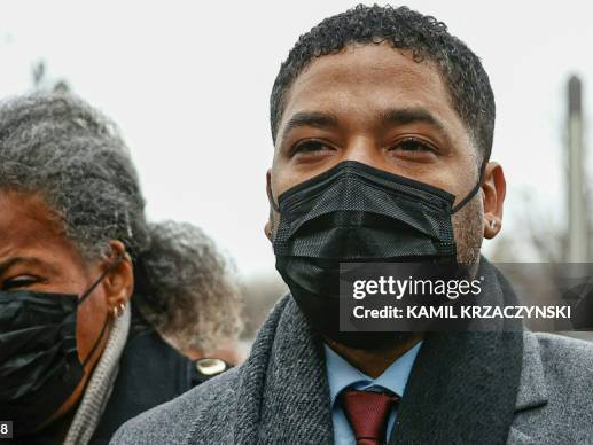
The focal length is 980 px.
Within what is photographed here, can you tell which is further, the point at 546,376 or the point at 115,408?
the point at 115,408

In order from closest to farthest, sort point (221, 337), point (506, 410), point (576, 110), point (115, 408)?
point (506, 410) → point (115, 408) → point (221, 337) → point (576, 110)

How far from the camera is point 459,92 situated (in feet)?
9.08

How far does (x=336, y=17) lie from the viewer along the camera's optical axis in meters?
2.89

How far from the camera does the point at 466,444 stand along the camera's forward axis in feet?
7.91

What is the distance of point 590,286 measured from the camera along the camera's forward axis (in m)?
2.78

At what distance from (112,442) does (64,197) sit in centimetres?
127

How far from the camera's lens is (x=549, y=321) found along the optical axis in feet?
9.35

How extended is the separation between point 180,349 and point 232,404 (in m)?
1.75

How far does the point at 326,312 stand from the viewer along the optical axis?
256cm

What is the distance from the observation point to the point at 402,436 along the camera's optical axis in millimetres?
2420

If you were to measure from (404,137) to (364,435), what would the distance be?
79cm

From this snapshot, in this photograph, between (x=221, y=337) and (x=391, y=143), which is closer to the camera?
(x=391, y=143)

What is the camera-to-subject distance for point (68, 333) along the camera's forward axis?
12.2 ft

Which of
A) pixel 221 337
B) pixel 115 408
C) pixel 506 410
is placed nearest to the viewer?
pixel 506 410

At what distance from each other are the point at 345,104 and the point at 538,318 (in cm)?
85

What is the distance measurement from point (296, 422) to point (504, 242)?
5.22 m

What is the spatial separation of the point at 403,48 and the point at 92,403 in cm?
192

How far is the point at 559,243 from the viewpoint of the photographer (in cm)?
1335

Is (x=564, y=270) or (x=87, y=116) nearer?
(x=564, y=270)

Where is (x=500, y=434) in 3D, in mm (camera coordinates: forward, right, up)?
(2411, 502, -520)

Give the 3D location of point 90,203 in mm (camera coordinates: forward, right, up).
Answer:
(3960, -841, 77)

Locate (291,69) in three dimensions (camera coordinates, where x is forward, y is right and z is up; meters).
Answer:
(2.89, -0.01, 0.45)
